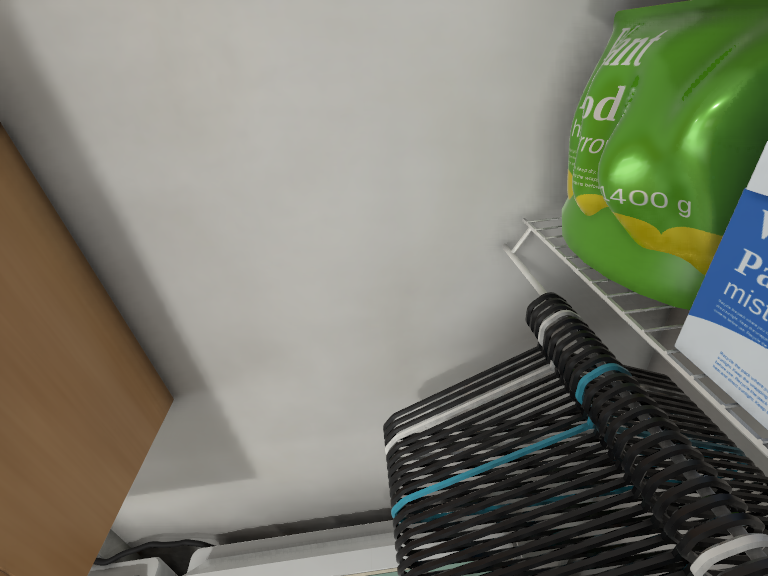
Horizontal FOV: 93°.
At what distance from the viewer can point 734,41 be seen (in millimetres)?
247

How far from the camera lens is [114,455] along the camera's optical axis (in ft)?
1.600

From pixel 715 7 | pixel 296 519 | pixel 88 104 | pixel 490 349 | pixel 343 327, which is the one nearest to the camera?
pixel 715 7

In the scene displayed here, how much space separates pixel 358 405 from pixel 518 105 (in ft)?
1.798

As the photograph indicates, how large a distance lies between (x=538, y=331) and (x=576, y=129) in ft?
0.735

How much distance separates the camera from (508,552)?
31.9 centimetres

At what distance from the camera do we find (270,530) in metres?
0.914

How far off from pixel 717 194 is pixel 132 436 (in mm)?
710

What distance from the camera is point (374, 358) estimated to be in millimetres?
629

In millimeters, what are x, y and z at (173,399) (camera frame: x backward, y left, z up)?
(-636, 365, -194)

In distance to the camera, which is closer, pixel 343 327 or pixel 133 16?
pixel 133 16

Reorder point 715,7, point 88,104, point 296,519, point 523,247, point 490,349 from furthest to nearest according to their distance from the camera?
point 296,519, point 490,349, point 523,247, point 88,104, point 715,7

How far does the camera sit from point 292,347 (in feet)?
1.968

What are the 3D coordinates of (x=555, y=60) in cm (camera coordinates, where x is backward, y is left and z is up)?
(-40.9, -19.1, 25.4)

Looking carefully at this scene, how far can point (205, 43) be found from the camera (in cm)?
37.3

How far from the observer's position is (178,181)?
443 millimetres

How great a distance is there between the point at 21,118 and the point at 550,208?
2.079ft

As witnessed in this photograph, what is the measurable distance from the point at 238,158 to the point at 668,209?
0.432 meters

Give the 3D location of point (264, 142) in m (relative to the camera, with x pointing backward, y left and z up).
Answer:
(-0.428, 0.140, 0.170)

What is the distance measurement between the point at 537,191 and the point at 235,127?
385 millimetres

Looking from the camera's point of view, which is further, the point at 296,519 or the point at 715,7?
the point at 296,519

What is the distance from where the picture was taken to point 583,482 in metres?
0.327

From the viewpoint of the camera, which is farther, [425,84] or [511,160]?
[511,160]
